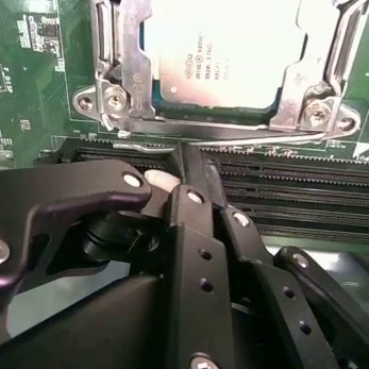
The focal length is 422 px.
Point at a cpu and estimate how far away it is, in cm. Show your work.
Position in the image: (222, 39)
Edge pixels: (157, 32), (302, 38)
Size in the image = √((302 − 157)² + (38 − 32)²) = 145 px
Physical size ≈ 4.5 cm
Distance = focal length × physical size / size in the image = 422 × 4.5 / 145 = 13.1 cm
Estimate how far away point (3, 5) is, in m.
0.140
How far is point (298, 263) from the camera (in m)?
0.115
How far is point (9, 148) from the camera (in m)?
0.175
